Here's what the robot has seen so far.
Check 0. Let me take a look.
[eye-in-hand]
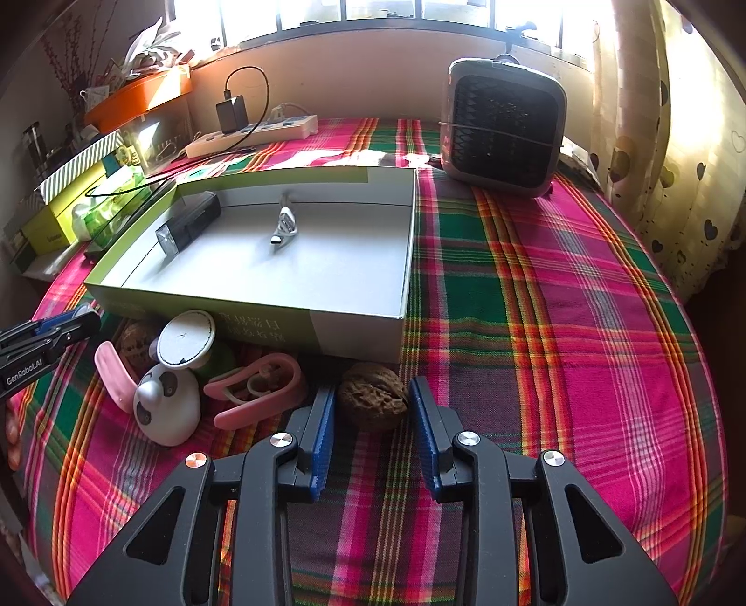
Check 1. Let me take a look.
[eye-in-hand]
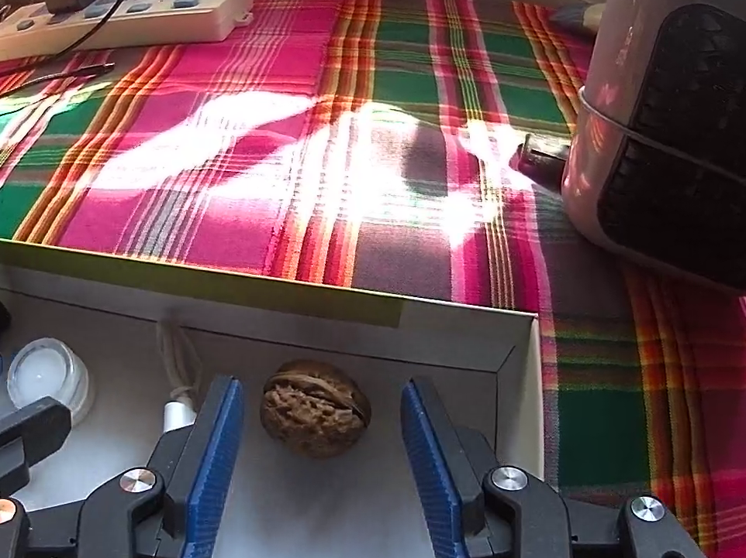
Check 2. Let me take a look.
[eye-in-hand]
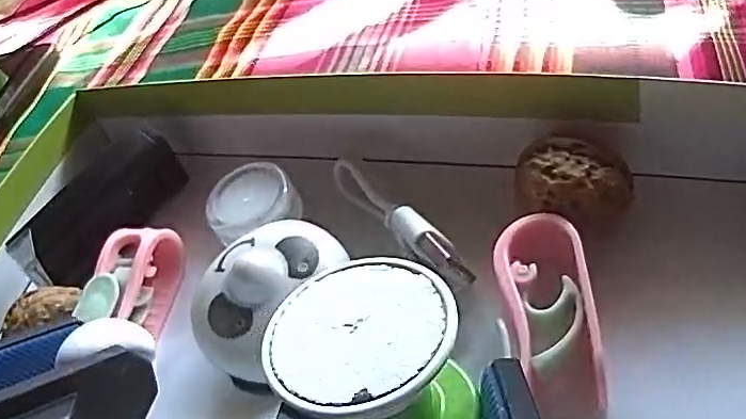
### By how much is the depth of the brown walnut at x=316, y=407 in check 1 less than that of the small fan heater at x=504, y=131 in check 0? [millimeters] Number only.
75

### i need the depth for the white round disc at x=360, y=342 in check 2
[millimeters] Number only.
106

